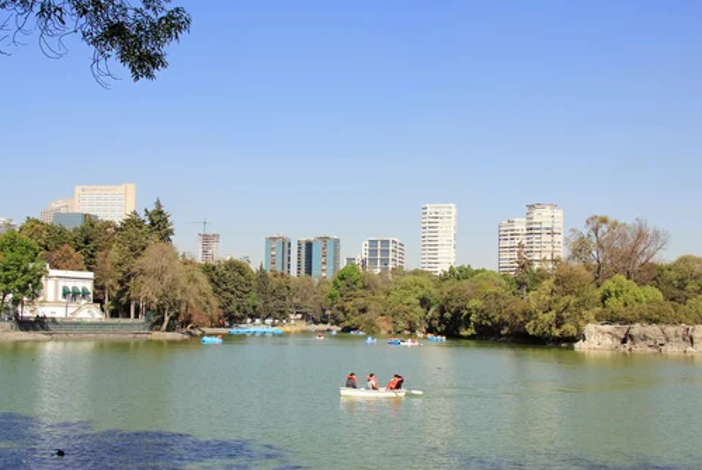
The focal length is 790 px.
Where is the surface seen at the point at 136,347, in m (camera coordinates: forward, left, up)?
(65.20, 17.61, -9.25)

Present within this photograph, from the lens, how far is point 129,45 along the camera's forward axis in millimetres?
11892

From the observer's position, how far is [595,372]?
47766 mm

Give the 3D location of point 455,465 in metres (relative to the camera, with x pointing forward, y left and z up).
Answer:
(19.73, -2.62, -5.77)

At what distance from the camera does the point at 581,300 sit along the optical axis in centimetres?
7814

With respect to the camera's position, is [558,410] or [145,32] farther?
[558,410]

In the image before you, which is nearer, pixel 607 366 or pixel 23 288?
pixel 607 366

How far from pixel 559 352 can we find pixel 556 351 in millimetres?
2279

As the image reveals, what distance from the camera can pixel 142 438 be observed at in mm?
22178

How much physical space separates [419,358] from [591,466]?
4053cm

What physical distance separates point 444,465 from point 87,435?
33.3ft

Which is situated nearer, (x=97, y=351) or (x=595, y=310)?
(x=97, y=351)

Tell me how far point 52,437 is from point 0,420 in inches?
148

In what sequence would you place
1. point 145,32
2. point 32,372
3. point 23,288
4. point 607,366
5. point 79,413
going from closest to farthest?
1. point 145,32
2. point 79,413
3. point 32,372
4. point 607,366
5. point 23,288

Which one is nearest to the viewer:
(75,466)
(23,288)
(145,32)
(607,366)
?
(145,32)

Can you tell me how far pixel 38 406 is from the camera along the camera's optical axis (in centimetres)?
2805

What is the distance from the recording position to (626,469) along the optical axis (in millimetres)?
19531

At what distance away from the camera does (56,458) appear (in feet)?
62.4

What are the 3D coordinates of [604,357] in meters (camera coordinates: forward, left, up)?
(63.44, -20.40, -9.83)

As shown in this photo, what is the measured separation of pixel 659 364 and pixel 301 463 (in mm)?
43915

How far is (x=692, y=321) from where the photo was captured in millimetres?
72782

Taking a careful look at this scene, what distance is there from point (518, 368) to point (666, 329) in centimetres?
2793

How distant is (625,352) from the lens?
70.7 metres
